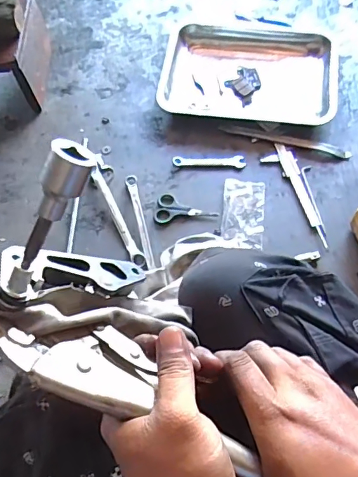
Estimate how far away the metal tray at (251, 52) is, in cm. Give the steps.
Endpoints: (162, 66), (338, 80)
Actual size ≈ 37.2 cm
Size in the image = √((338 − 162)² + (80 − 66)²) = 177 px
Focal length ≈ 470 px
Distance from the camera = focal length × actual size / size in the image = 470 × 37.2 / 177 = 98.8 cm
